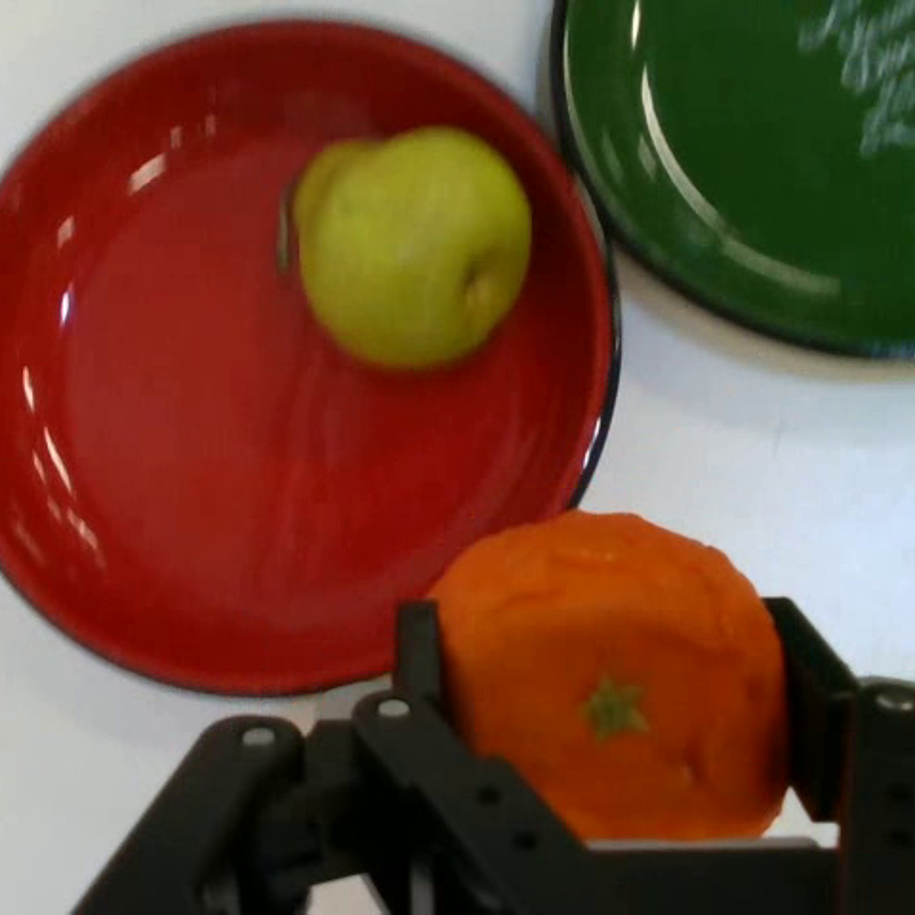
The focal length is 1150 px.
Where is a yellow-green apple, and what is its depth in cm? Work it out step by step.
Position in the image: (412, 244)
Opposite edges: (299, 271), (529, 229)
Size in the image = √((529 − 299)² + (271 − 229)²) = 234 px
Real size ≈ 7.8 cm
Depth = focal length × real size ÷ size in the image = 1150 × 7.8 ÷ 234 = 38.3 cm
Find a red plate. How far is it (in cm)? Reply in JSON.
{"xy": [155, 479], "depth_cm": 43.7}
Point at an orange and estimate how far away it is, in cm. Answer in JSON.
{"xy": [610, 677], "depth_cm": 15.3}
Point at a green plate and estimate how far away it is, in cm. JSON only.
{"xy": [727, 189], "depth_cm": 40.7}
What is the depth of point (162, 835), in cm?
11.3
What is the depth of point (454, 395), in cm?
41.9
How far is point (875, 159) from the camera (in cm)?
39.8
